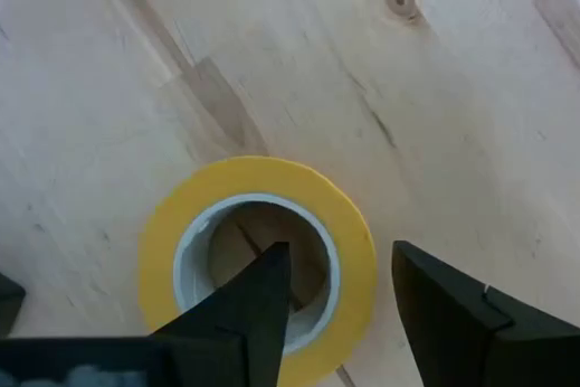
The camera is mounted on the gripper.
Prompt: What's the lateral misalignment of the yellow tape roll at x=350, y=257 relative to the jaws?
Response: left 0.001 m

Prompt: Quick one: depth of the yellow tape roll at x=350, y=257?
A) 0.019 m B) 0.033 m C) 0.058 m D) 0.100 m
Response: D) 0.100 m

Prompt: how far up or down should you move the gripper, in its own frame, to line up on the yellow tape roll at x=350, y=257?
Response: up 0.006 m

